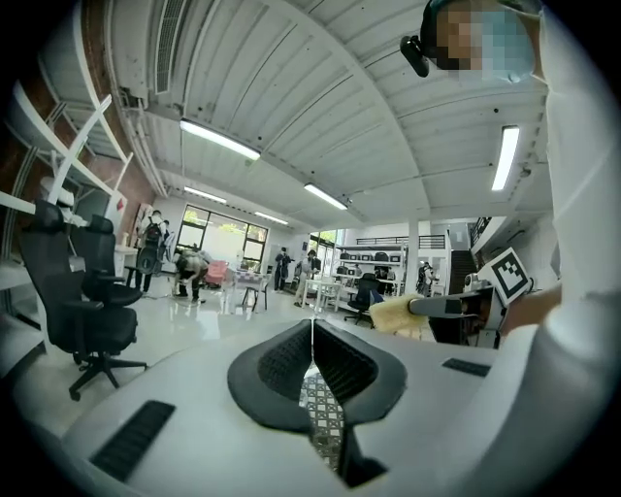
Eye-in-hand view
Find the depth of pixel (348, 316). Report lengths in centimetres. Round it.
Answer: 305 cm.
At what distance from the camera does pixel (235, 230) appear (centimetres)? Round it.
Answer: 493 cm.
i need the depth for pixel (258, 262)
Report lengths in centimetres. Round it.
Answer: 538 cm.
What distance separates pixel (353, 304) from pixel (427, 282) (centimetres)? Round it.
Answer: 370 cm.
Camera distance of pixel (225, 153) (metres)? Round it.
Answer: 2.26 m.
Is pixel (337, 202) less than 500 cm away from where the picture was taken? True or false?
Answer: True.
